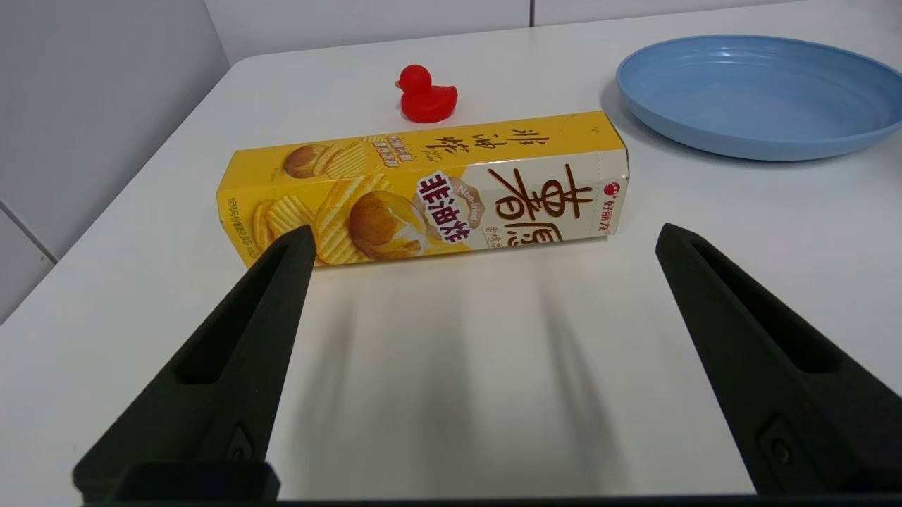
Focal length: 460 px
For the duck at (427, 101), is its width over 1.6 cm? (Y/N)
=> Y
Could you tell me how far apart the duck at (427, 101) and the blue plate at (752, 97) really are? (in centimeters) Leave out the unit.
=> 27.3
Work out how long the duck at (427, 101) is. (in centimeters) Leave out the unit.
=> 5.1
